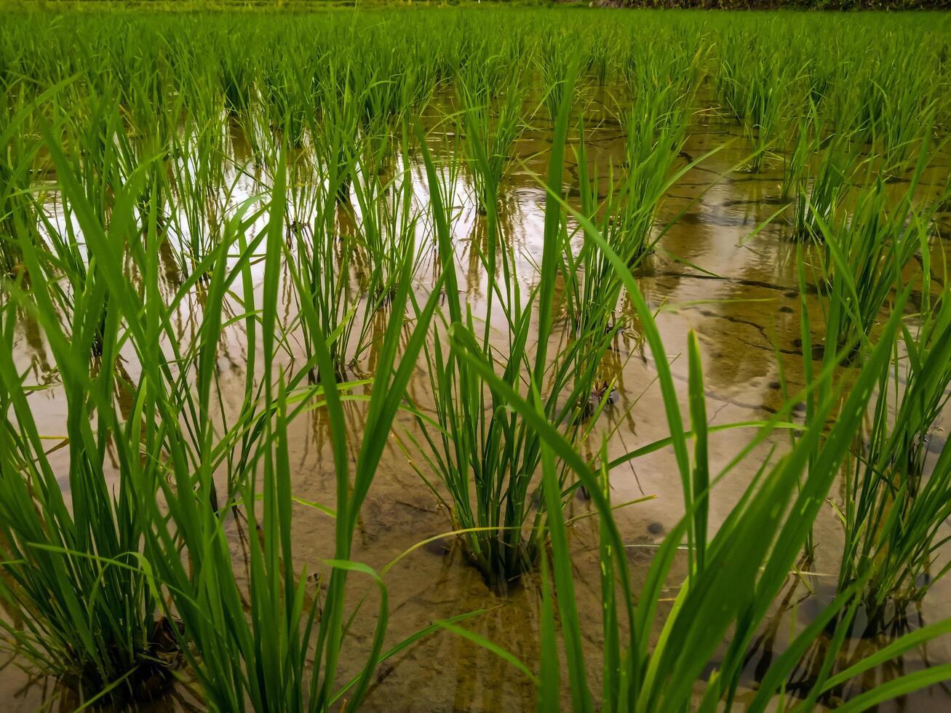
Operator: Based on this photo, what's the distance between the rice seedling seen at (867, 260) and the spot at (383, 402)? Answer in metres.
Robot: 1.04
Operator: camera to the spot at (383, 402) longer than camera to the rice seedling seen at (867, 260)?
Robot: no
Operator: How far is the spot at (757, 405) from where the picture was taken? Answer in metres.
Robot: 1.54
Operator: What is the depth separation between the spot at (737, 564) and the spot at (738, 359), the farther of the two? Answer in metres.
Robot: 0.94
